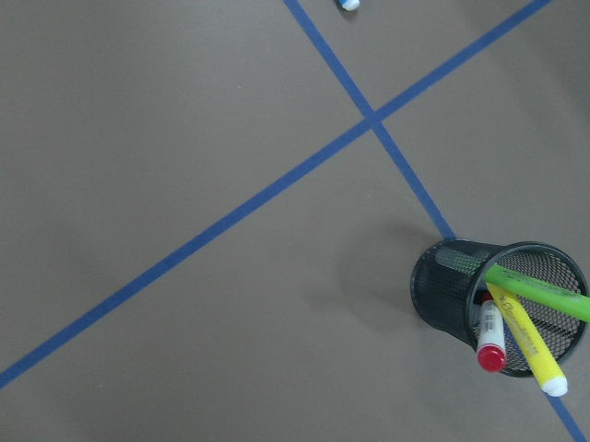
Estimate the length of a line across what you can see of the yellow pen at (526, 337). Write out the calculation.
Real span ≈ 1.5 cm
Endpoints: (517, 343), (538, 332)
Span in pixels = √((538 − 517)² + (343 − 332)²) = 24 px
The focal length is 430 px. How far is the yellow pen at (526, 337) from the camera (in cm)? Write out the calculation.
Depth = focal length × real span / span in pixels = 430 × 1.5 / 24 = 26.9 cm
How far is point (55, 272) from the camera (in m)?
0.331
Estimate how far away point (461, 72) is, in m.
0.375
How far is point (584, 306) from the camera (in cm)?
27.3
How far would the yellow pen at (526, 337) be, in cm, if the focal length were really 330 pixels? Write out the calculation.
Depth = focal length × real span / span in pixels = 330 × 1.5 / 24 = 20.6 cm
